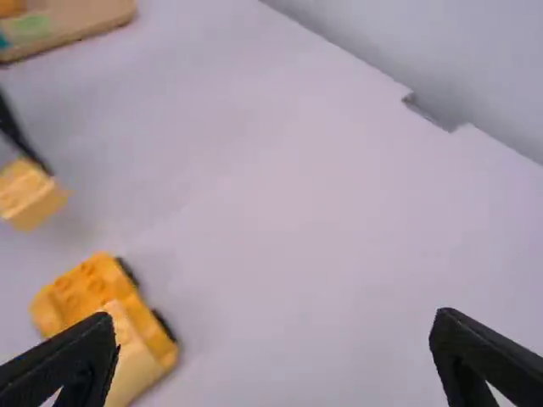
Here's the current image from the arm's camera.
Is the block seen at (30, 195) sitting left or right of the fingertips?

left

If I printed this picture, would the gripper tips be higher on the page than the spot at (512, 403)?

yes

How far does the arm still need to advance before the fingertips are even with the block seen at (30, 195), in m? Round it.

0.10 m

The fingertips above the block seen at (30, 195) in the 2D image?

no

